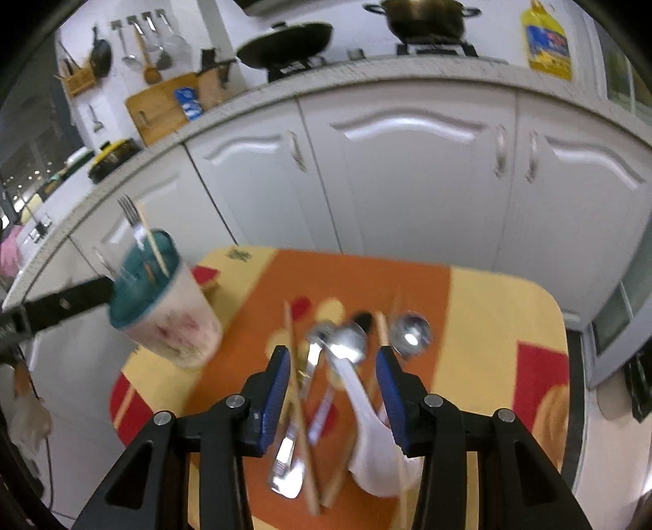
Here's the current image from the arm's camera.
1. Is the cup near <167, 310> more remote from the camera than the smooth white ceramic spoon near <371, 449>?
yes
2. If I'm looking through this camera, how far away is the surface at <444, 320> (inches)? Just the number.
9.7
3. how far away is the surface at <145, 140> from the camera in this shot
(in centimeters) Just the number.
67.3
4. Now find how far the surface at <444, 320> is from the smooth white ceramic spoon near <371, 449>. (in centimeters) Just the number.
15.0
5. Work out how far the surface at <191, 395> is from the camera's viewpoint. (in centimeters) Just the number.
25.5
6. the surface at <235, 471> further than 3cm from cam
yes
